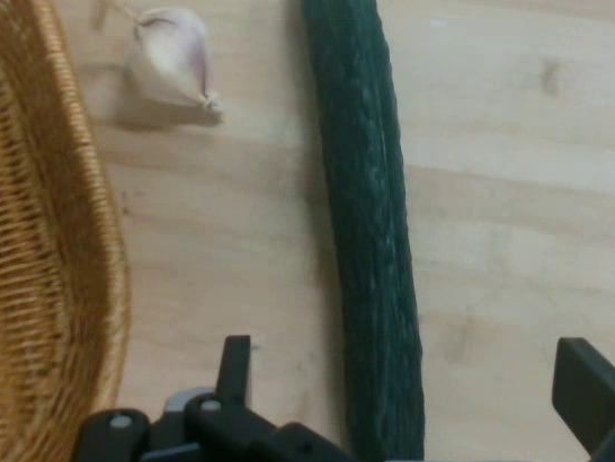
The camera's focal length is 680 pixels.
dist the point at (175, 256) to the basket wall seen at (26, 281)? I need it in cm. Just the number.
7.3

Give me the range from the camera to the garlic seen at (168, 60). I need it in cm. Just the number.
33.1

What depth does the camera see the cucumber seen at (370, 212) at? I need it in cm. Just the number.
32.1

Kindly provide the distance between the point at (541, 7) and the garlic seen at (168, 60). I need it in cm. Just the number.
20.1

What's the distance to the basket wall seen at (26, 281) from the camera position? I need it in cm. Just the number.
33.4

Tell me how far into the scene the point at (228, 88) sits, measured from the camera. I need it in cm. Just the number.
36.6

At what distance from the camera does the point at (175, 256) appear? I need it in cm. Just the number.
34.7

